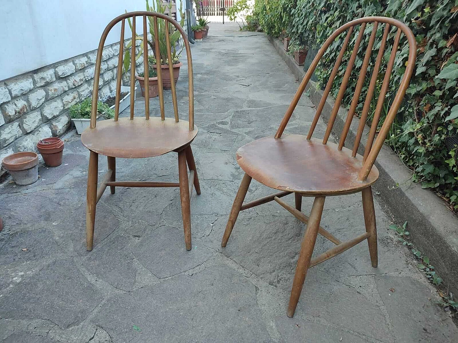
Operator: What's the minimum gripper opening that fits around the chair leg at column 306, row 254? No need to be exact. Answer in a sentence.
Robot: The breadth of the chair leg at column 306, row 254 is about 4 centimetres.
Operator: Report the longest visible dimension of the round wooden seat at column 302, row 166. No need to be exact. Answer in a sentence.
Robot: At its longest, the round wooden seat at column 302, row 166 measures roughly 44 centimetres.
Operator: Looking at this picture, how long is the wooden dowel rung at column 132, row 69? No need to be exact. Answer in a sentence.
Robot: The maximum extent of the wooden dowel rung at column 132, row 69 is roughly 40 centimetres.
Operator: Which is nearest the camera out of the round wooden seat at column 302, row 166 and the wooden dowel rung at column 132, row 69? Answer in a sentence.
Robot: Of the round wooden seat at column 302, row 166 and the wooden dowel rung at column 132, row 69, the lower depth value goes to the round wooden seat.
